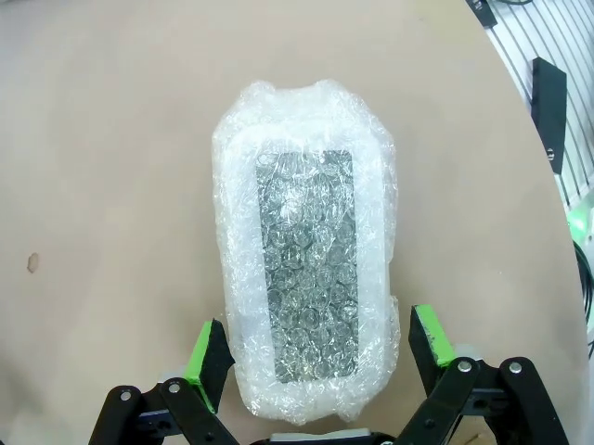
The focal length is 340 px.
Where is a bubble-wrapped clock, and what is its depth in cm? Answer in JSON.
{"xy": [303, 158], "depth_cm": 13.8}
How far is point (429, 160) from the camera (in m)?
0.194
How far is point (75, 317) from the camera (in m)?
0.191
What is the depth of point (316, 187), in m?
0.140
